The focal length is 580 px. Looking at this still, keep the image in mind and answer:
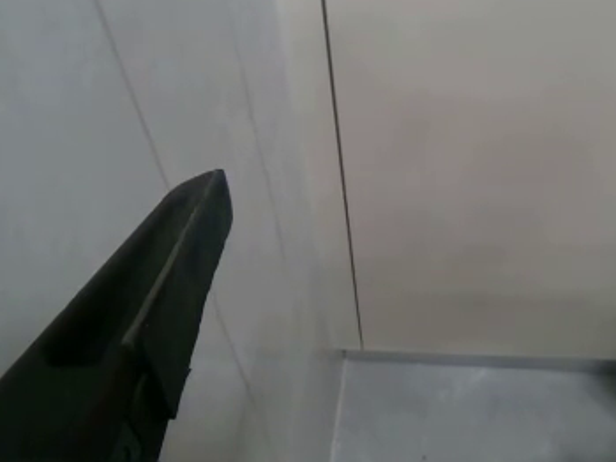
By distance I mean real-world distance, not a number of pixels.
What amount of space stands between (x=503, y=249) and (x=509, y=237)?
0.053ft

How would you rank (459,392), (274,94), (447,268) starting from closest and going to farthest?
(274,94) < (447,268) < (459,392)

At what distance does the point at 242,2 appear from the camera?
30.9 cm

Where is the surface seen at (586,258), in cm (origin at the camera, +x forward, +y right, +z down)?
(48.5, 24.8, 2.5)

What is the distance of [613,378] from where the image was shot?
729mm

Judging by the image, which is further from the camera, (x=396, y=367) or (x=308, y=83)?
(x=396, y=367)

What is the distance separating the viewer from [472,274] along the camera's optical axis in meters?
0.52

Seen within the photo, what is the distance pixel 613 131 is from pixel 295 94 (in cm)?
22.7

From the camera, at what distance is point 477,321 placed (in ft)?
1.87

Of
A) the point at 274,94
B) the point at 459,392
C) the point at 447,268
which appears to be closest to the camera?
the point at 274,94

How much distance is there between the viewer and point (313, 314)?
53.1 centimetres

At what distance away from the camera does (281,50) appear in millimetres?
369

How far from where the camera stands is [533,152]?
0.41 m

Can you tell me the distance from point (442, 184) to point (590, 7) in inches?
6.55

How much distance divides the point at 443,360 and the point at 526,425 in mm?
135

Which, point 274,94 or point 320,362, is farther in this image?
point 320,362

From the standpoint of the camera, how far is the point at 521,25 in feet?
1.11

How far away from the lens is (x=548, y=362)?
0.75 meters

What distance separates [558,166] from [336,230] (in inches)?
7.37

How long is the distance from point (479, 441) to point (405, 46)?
1.781ft

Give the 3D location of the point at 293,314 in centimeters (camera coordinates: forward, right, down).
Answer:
(47.6, -1.0, 6.7)

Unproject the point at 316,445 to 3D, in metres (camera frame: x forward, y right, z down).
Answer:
(0.633, 0.011, 0.230)

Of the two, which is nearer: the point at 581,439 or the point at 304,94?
the point at 304,94
